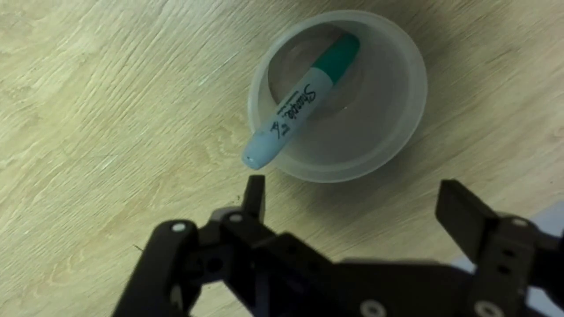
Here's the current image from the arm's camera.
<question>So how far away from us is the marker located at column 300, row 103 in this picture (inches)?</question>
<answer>~9.2 in</answer>
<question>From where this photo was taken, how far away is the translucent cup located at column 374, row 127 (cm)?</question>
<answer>~28.8 cm</answer>
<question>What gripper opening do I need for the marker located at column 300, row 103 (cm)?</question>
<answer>~2.2 cm</answer>
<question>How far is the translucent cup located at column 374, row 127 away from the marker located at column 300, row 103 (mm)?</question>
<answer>~88 mm</answer>
